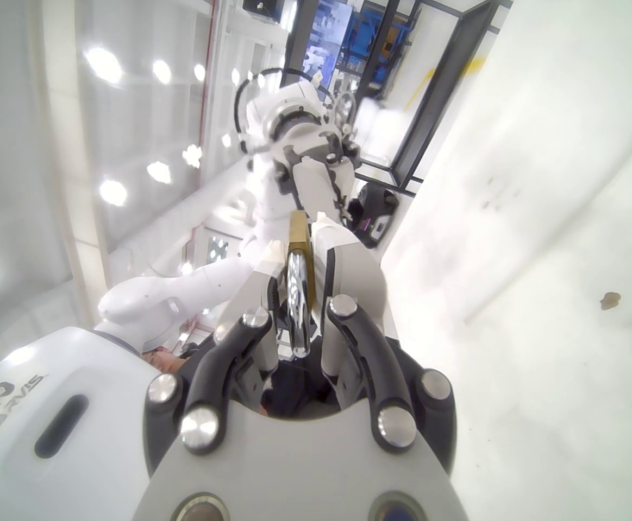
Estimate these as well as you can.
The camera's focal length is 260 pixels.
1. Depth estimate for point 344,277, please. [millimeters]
Around 103 mm.
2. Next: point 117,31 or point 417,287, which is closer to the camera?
Point 417,287, by the look of it.
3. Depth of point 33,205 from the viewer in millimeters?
3275 mm.
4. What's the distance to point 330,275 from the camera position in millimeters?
Looks like 106 mm.
